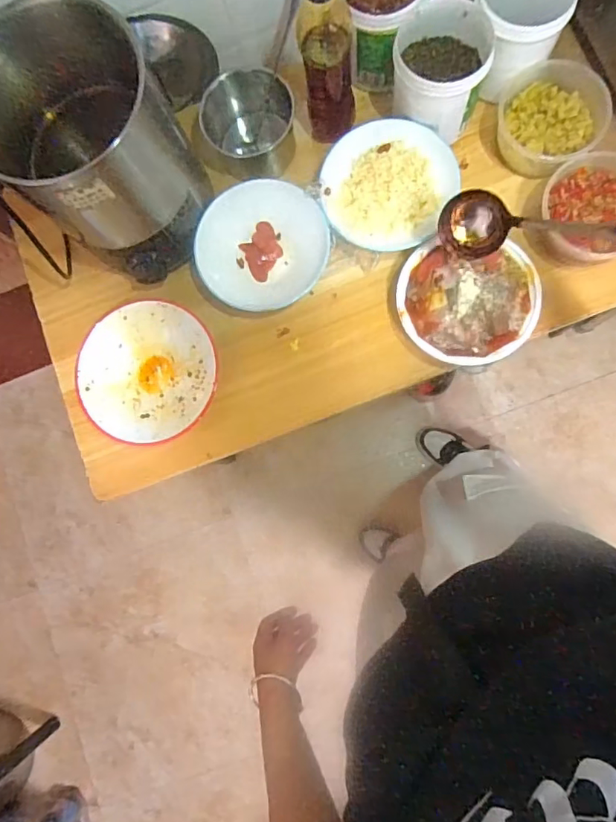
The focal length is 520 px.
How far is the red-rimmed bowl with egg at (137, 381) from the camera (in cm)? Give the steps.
Opposite edges: (148, 299), (147, 445)
Actual span ≈ 19.4 cm
Span in pixels = sqrt((148 - 147)^2 + (445 - 299)^2) = 146 px
Depth = focal length * actual span / span in pixels = 520 * 19.4 / 146 = 69.1 cm
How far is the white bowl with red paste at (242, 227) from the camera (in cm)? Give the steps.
Opposite edges: (193, 246), (331, 246)
Actual span ≈ 18.2 cm
Span in pixels = 331 - 193 = 138 px
Depth = focal length * actual span / span in pixels = 520 * 18.2 / 138 = 68.6 cm
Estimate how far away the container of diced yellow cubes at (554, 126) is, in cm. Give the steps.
Opposite edges: (550, 59), (550, 176)
Actual span ≈ 14.8 cm
Span in pixels = 176 - 59 = 117 px
Depth = focal length * actual span / span in pixels = 520 * 14.8 / 117 = 65.8 cm
